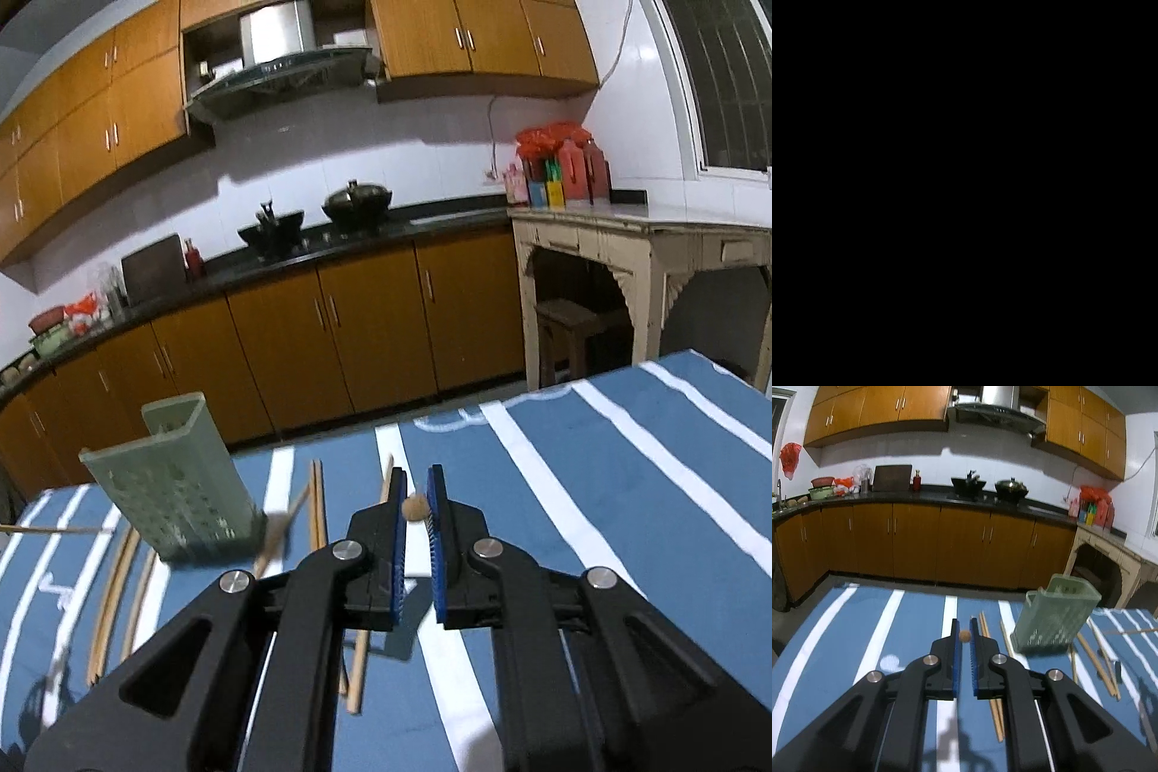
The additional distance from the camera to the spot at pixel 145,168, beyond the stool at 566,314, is 0.21 m.
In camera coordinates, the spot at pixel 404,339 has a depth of 1.51 m.
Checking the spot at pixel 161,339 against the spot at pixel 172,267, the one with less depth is the spot at pixel 161,339.
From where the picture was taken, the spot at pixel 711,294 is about 1.04 m away.
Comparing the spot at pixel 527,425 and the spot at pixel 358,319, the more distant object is the spot at pixel 358,319.
